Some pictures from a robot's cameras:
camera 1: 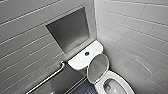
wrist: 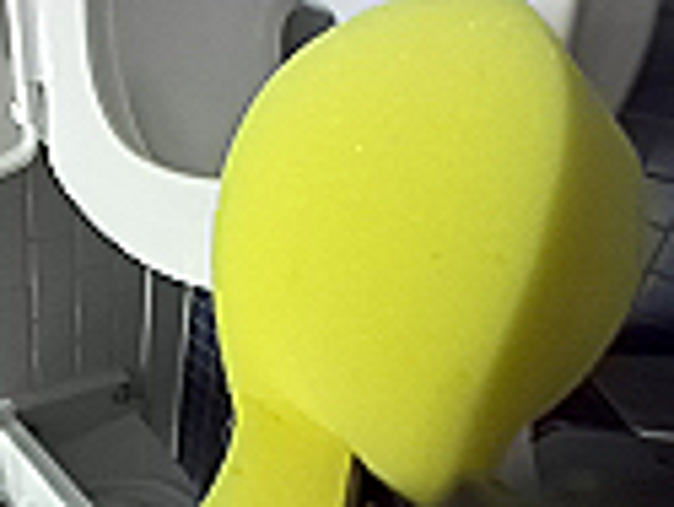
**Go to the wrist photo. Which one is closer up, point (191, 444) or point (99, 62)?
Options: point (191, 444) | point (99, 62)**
point (99, 62)

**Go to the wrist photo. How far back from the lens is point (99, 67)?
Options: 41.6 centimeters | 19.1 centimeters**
41.6 centimeters

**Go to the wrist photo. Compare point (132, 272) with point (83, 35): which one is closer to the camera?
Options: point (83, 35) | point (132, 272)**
point (83, 35)

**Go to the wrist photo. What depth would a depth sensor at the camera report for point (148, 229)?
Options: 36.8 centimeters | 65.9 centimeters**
36.8 centimeters

